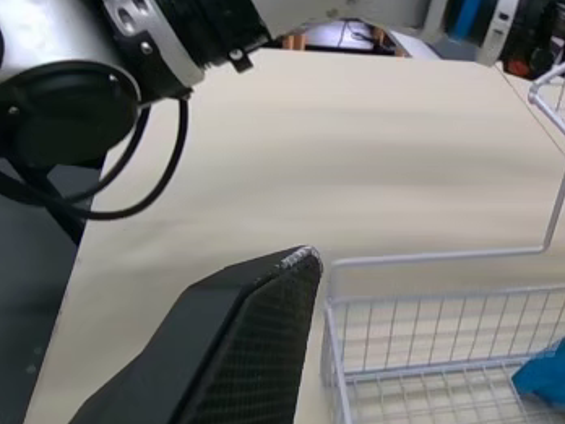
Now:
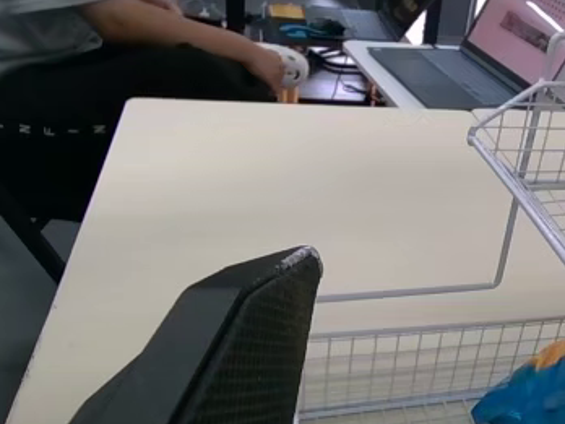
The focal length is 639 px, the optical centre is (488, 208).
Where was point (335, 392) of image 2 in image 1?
[374, 355]
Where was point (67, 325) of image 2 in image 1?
[95, 285]
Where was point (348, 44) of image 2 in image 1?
out of view
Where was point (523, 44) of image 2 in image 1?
out of view
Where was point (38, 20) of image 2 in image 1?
out of view
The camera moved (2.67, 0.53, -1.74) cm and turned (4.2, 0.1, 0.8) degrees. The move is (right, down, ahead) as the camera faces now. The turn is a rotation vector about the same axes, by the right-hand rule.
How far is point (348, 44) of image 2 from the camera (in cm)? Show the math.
Same point in image 1: out of view, so can't triangulate
Depth by eye: about 140.0 cm
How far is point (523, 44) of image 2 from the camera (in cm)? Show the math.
Same point in image 1: out of view, so can't triangulate
Depth by eye: about 129.4 cm
